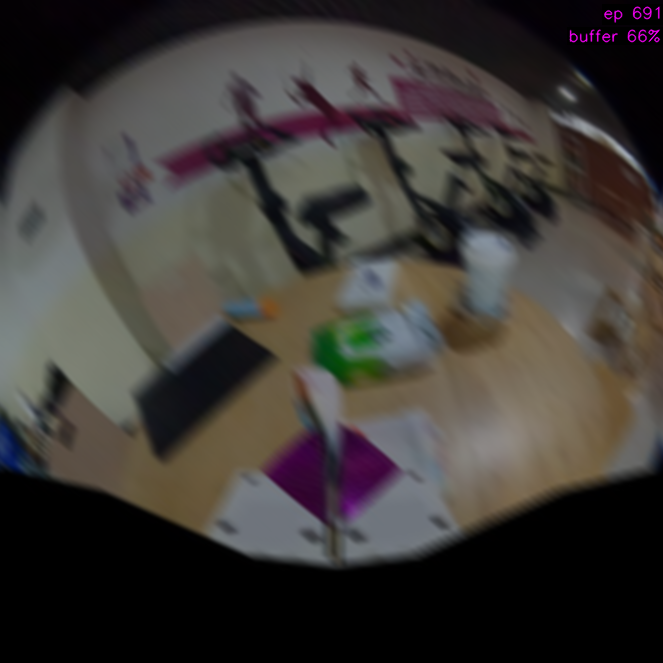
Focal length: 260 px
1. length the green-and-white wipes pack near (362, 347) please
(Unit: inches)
8.0 inches
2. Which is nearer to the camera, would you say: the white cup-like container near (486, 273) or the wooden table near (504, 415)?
The wooden table
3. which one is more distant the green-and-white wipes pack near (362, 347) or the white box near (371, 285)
The white box
